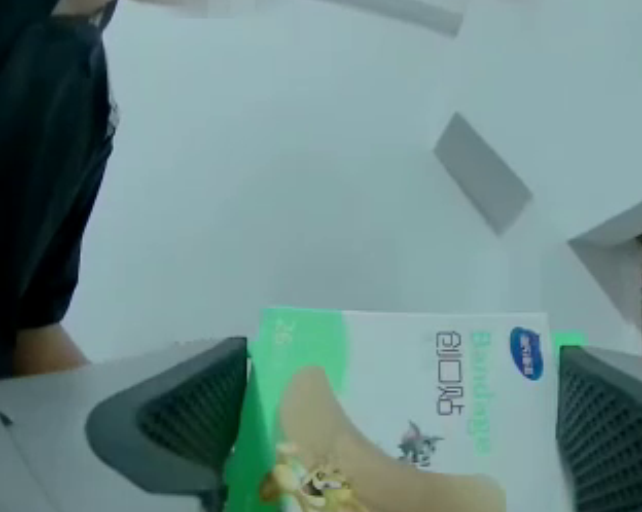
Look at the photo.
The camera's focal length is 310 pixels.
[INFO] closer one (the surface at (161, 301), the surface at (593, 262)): The surface at (593, 262).
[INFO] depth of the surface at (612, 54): 29.3 centimeters.
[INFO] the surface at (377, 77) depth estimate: 71.1 centimeters.
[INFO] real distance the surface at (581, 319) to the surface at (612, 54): 45.6 centimeters.
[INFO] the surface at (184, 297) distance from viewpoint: 58.5 centimeters.
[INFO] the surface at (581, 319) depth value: 37.5 centimeters.
